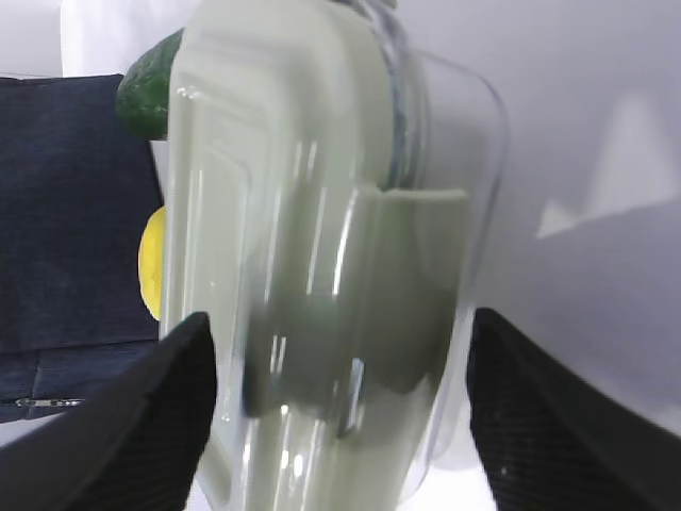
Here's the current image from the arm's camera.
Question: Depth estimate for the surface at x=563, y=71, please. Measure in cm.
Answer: 11.4 cm

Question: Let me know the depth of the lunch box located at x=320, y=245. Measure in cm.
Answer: 9.5 cm

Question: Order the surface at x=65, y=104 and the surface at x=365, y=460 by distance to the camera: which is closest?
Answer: the surface at x=365, y=460

